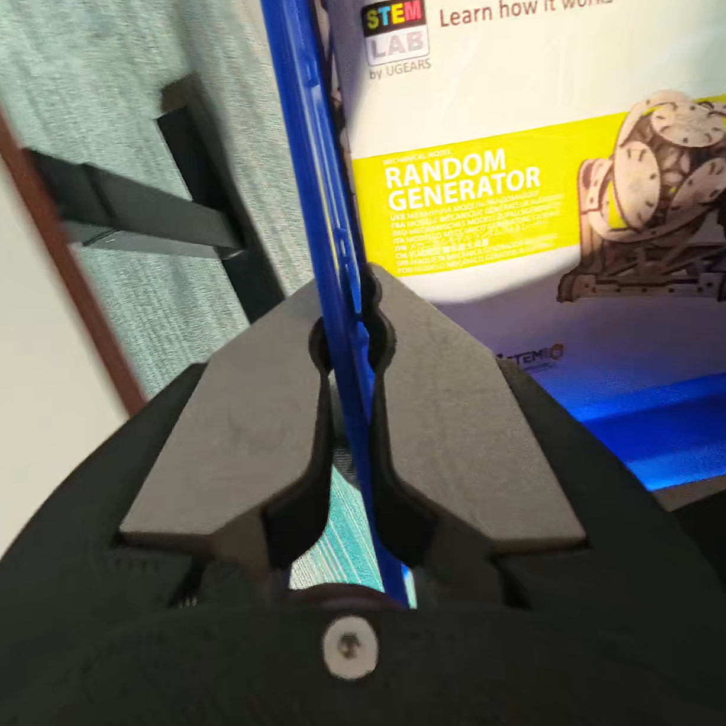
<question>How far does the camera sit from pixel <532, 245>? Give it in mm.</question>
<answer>It's about 177 millimeters away.</answer>
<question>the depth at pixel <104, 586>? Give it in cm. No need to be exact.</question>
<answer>Its depth is about 6 centimeters.</answer>
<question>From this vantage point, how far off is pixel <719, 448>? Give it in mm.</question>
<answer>Its depth is about 186 millimeters.</answer>
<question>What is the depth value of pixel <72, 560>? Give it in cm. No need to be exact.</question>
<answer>Its depth is about 6 centimeters.</answer>
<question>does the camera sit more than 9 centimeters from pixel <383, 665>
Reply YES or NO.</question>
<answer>NO</answer>
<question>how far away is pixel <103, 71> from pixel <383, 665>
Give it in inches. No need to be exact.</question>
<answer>48 inches or so.</answer>
